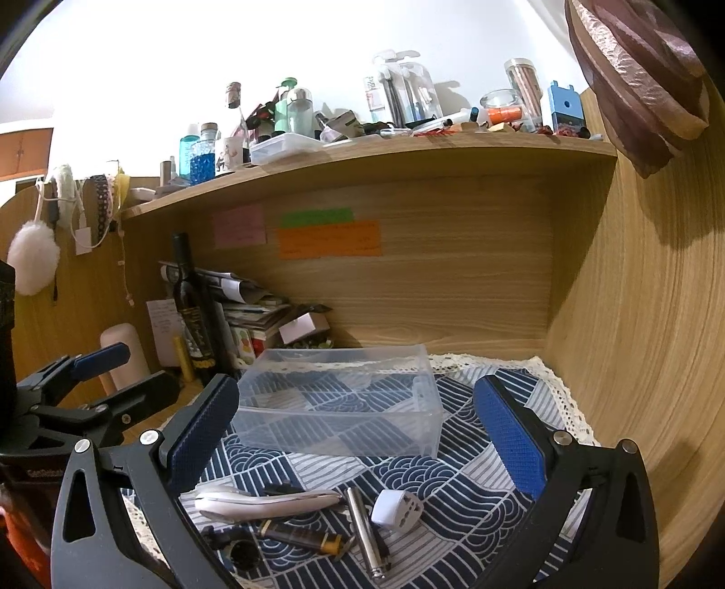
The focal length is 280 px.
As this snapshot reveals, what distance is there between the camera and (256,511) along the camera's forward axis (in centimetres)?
19.9

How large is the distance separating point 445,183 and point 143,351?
2.129ft

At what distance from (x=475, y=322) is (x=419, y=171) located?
284 mm

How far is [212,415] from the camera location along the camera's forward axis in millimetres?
84

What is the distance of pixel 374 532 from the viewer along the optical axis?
191 millimetres

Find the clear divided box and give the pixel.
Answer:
(340,403)

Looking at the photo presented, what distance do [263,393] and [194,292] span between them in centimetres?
20.8

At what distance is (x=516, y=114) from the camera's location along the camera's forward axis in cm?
21.3

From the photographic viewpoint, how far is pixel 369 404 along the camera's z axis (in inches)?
15.68

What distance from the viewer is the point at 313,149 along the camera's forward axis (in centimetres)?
26.3

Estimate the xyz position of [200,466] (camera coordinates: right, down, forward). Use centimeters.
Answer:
(-5.1, 5.4, 6.9)

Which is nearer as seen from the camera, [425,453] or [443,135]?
[443,135]

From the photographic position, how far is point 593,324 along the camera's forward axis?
261 mm

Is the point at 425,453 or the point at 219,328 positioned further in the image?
the point at 219,328

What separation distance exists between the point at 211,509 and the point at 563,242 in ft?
1.951

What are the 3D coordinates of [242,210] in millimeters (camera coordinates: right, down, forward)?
(-243, -192, 541)

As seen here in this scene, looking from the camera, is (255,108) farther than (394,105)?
Yes

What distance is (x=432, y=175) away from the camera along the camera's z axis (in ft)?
1.281
